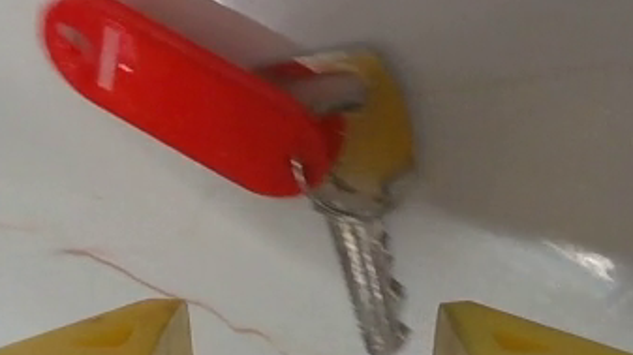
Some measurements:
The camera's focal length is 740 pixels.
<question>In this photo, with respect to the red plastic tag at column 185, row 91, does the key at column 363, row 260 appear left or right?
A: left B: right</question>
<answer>B</answer>
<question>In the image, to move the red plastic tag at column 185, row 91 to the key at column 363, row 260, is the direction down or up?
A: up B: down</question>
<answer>B</answer>
